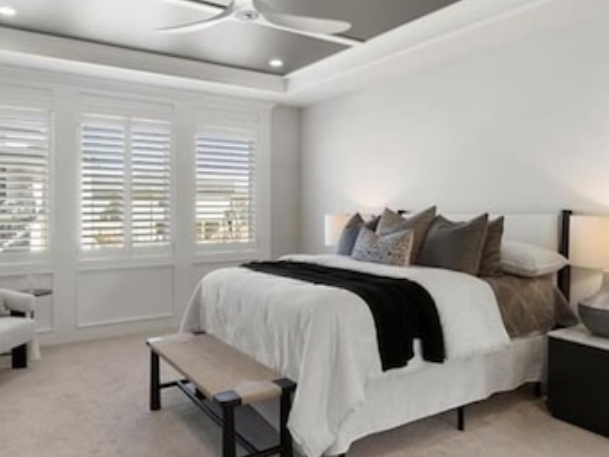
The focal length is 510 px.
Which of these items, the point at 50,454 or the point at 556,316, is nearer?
the point at 50,454

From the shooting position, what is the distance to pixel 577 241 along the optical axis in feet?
10.7

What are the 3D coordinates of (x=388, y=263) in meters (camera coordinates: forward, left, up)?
(3.74, -0.60, -0.25)

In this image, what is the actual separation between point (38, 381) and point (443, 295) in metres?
3.02

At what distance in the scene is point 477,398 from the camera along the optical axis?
127 inches

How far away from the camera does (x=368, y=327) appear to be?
2.68 metres

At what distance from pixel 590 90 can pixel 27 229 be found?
4.82 metres

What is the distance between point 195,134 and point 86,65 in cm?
142

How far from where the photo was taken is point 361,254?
4008 millimetres

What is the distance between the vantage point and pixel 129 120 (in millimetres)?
5173

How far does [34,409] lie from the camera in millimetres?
3272

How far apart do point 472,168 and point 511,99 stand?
0.66m

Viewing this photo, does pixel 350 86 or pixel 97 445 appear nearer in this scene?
pixel 97 445

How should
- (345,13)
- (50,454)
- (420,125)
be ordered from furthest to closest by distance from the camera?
(420,125)
(345,13)
(50,454)

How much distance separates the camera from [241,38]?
4.36m

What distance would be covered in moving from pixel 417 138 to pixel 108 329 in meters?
3.64

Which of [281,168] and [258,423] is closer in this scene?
[258,423]

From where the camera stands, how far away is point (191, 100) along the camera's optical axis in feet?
18.1

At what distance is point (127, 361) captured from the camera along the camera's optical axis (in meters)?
4.33

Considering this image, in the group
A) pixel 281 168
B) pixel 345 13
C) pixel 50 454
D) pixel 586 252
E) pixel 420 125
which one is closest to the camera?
pixel 50 454

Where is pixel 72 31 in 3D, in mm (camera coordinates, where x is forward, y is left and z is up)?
(4174, 1966, 1668)

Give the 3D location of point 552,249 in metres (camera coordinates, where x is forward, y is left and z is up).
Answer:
(3.72, -1.76, -0.14)

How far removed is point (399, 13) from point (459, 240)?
5.82 feet
